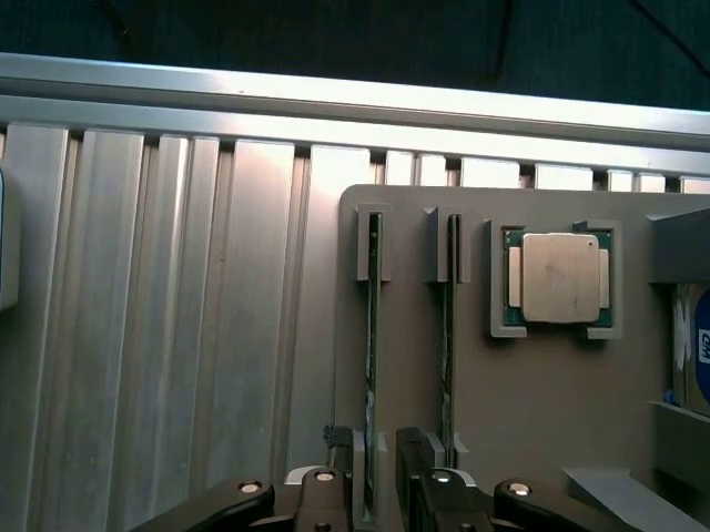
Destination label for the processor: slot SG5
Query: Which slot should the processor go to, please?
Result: The processor should go to slot SG5.
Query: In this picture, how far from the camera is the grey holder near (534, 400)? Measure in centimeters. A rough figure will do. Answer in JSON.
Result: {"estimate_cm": 22}
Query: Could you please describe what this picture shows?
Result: A gripper is above a ribbed metal surface, facing a grey fixture that holds two upright thin circuit boards and a square processor chip, with part of another component at the right edge.
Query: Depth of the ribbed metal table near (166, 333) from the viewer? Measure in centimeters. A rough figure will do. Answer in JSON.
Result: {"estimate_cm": 23}
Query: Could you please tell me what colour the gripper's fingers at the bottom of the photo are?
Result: The gripper's fingers are mostly black.
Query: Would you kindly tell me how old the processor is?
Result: The photo can't show its age.
